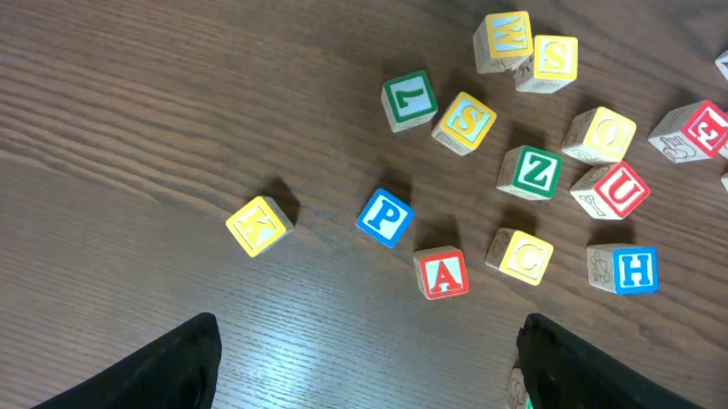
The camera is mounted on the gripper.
the blue block located at (388,215) grasp width (cm) = 3
direct distance the blue block located at (388,215)–the cube located at (463,125) (cm) = 8
